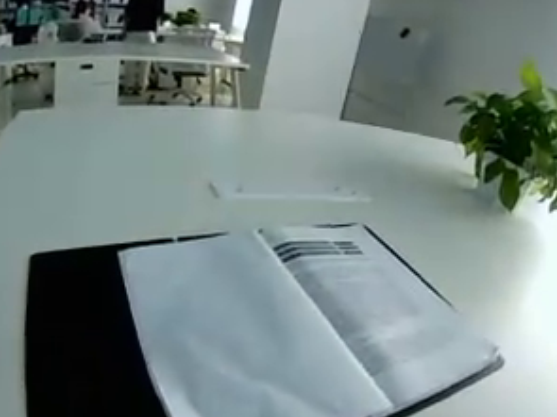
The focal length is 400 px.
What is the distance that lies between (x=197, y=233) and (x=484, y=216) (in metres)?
0.660

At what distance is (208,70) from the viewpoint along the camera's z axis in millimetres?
3942

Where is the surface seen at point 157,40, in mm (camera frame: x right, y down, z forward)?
(-1441, -2103, 4432)

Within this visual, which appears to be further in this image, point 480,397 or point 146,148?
point 146,148

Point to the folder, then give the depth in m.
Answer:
(72,361), 0.296 m

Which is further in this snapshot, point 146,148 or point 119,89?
point 119,89

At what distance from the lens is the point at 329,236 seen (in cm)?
56.1

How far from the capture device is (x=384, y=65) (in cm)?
348.6

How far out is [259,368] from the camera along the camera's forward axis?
0.330 meters

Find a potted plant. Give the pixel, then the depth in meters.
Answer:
(525,144), 0.803 meters

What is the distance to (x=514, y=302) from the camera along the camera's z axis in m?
0.523

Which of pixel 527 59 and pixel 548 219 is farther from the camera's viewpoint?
pixel 527 59

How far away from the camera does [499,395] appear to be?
1.140ft

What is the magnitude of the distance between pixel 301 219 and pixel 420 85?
3.013 meters

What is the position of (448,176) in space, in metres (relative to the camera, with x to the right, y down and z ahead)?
(0.476, -0.103, 1.054)

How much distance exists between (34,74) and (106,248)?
5.591 m

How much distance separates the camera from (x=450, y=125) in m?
2.927

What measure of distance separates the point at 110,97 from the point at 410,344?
7.695ft

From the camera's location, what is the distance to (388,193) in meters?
0.800
